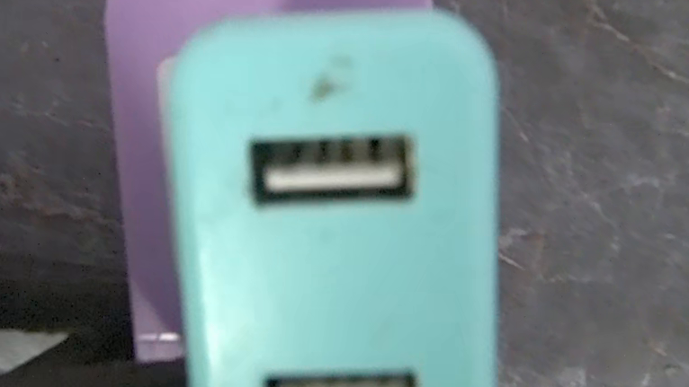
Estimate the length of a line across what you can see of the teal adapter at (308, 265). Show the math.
True size ≈ 2.5 cm
Edge pixels: (179, 267), (496, 263)
Size in pixels = √((496 - 179)² + (267 - 263)²) = 317 px
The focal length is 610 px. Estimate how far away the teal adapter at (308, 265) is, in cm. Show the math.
Distance = focal length × true size / size in pixels = 610 × 2.5 / 317 = 4.8 cm
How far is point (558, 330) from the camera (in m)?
0.128
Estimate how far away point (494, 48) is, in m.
0.119
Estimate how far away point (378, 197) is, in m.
0.048
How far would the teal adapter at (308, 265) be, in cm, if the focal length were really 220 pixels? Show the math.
Distance = focal length × true size / size in pixels = 220 × 2.5 / 317 = 1.7 cm
